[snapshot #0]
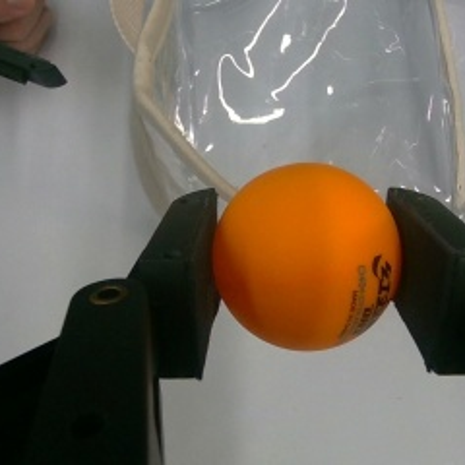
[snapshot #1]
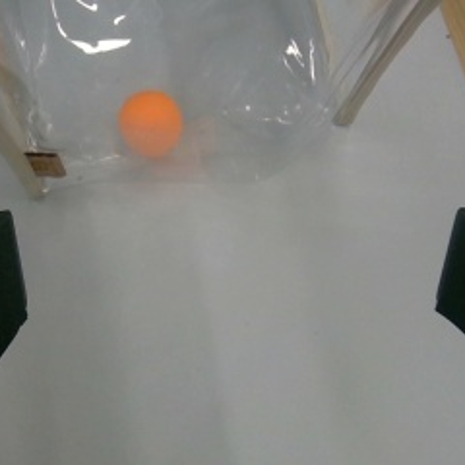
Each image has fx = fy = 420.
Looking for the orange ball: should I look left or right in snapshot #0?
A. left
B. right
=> B. right
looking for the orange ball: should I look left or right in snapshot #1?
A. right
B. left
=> B. left
